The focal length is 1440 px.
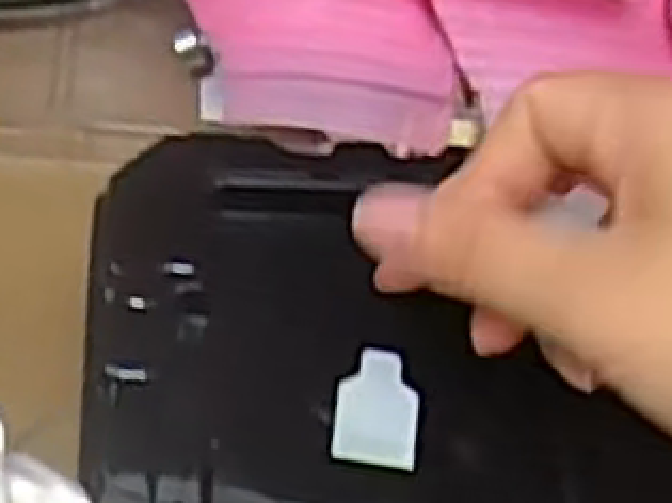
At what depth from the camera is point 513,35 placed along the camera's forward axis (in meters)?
0.440

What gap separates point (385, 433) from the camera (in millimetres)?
334

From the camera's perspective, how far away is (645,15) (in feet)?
1.416

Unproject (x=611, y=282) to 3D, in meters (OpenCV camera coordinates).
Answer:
(0.052, 0.006, 0.278)

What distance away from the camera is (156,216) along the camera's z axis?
353 mm

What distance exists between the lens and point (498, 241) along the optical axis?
0.297 m

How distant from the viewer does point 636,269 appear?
276mm

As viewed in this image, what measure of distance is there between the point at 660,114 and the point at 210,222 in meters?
0.118

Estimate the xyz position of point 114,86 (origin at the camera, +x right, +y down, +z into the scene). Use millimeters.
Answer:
(-75, -56, 480)

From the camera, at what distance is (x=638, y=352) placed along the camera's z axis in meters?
0.272

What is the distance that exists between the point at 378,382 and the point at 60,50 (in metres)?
0.204

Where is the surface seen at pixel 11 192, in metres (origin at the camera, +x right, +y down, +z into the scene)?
(-0.102, -0.019, 0.446)

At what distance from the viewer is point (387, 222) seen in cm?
31.5

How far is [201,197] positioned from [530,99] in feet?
0.283

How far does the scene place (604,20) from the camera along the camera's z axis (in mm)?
434
